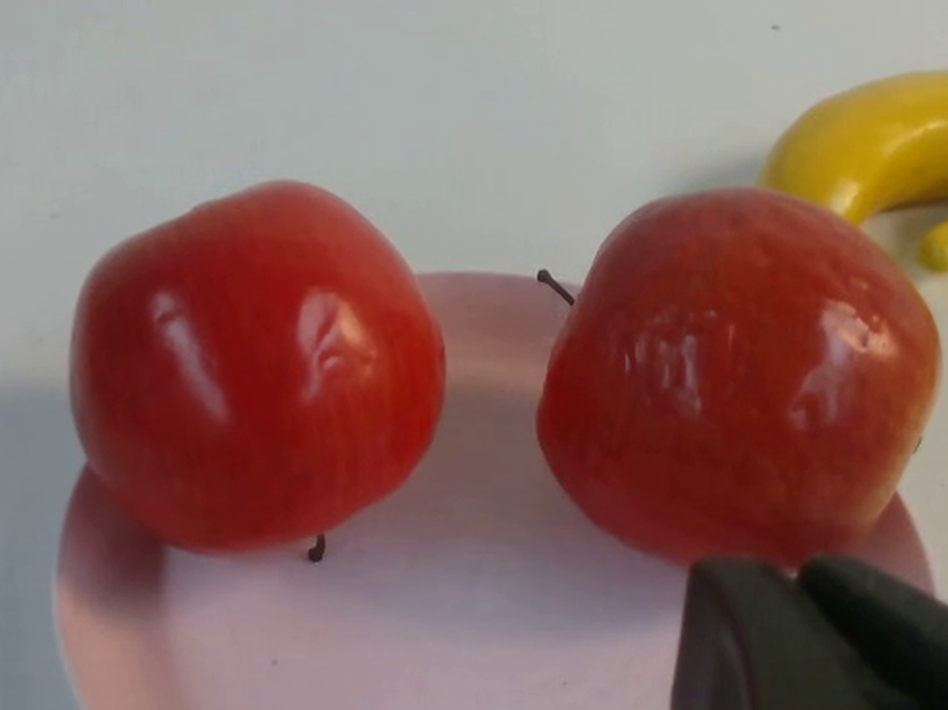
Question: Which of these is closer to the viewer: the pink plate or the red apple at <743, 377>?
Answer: the red apple

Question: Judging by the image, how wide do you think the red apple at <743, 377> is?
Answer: 6.3 centimeters

